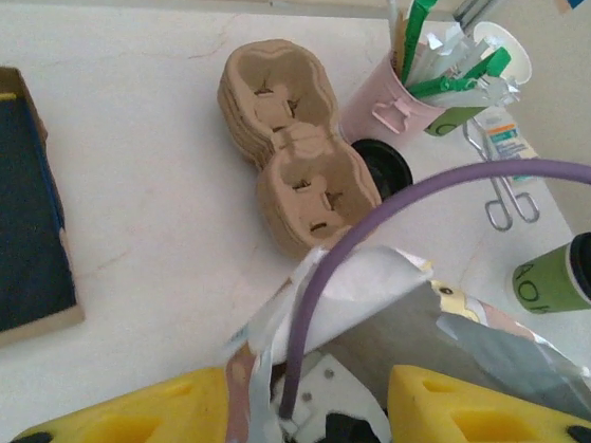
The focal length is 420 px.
Distance from camera to the pink pot seen at (380, 107): does it exceed 60 cm?
Answer: no
Point (515, 126) and the coffee seen at (580, 276): which is further from the camera?
Answer: point (515, 126)
If I drew a straight line from the coffee seen at (580, 276) to the pink pot seen at (380, 107), how long would it be? No need to be exact.
Answer: 28 cm
Answer this for the image: point (41, 292) closer to the camera than point (375, 122)?
Answer: yes
please estimate depth for point (499, 272)
No need to be exact.
Answer: 54 cm
Compute the depth of point (61, 8) in camera coordinates. No need to be exact.
Answer: 44 cm
What is the depth value of point (515, 89)? No need to be exact.
Answer: 37 cm
From the camera, how far is point (189, 68)? No need to be exact.
Answer: 48 cm
